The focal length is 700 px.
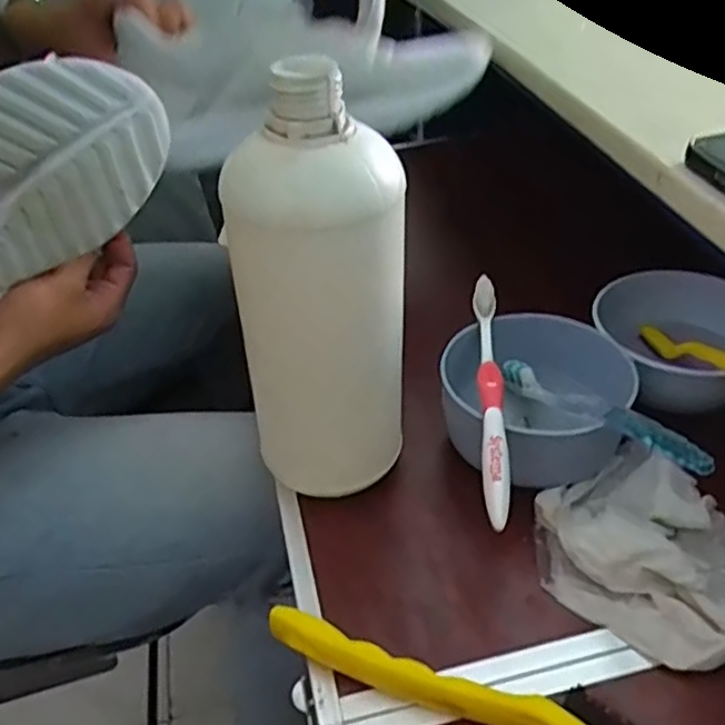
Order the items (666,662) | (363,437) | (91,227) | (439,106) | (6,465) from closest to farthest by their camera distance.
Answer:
1. (666,662)
2. (363,437)
3. (91,227)
4. (6,465)
5. (439,106)

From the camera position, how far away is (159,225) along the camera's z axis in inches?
28.34

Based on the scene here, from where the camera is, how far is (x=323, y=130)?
0.948ft

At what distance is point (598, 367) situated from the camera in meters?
0.42

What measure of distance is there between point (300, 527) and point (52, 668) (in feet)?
0.95

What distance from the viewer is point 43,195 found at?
16.66 inches

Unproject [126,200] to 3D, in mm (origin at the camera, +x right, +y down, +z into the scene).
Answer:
(-146, -100, 433)

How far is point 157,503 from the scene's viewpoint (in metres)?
0.49

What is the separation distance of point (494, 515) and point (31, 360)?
0.32 meters

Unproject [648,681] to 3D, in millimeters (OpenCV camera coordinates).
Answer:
(130, 145, 318)

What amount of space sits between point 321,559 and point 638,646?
0.16 meters

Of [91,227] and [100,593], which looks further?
[100,593]

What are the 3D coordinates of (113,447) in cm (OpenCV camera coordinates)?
(-17.6, 6.0, 49.5)

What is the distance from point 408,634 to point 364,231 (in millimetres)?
195

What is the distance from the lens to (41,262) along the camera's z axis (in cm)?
43.8

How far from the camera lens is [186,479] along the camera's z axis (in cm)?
49.8

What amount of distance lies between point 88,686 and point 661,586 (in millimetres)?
776

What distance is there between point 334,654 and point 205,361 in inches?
19.99

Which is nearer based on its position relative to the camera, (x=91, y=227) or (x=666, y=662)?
(x=666, y=662)

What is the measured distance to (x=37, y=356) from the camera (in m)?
0.46

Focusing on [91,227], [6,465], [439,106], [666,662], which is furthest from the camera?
[439,106]

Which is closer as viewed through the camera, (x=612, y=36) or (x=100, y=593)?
(x=100, y=593)

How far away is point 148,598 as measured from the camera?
0.51m
